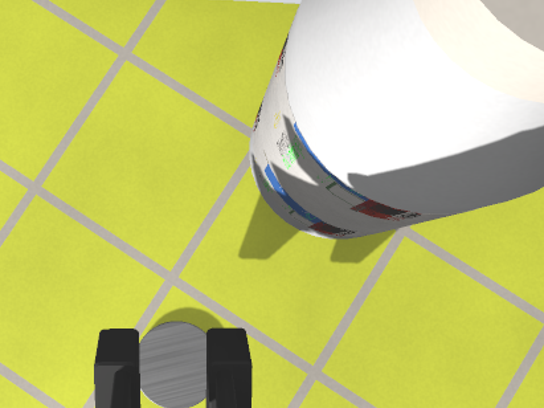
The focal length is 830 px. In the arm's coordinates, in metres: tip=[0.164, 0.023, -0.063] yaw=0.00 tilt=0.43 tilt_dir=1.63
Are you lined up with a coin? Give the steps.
Coin: pixel (174, 364)
Going straight down, the gripper lands at: (175, 365)
Offset right in the picture ≈ -0.001 m
Offset up in the picture ≈ 0.000 m
Picture right, in the arm's axes = (cos(yaw), sin(yaw)) = (cos(0.00), sin(0.00)) = (1.000, 0.000)
Picture up, in the arm's axes = (-sin(yaw), cos(yaw)) = (0.000, 1.000)
Move = offset right · picture right + offset up · picture up = -0.001 · (1.000, 0.000) + 0.000 · (0.000, 1.000) = (-0.001, 0.000) m
Goal = tip + move = (0.164, 0.023) + (-0.001, 0.000) = (0.163, 0.023) m
Length of the move = √((-0.001)² + 0.000²) = 0.001 m
Lined up (within 0.02 m)? 0.001 < 0.02, so yes
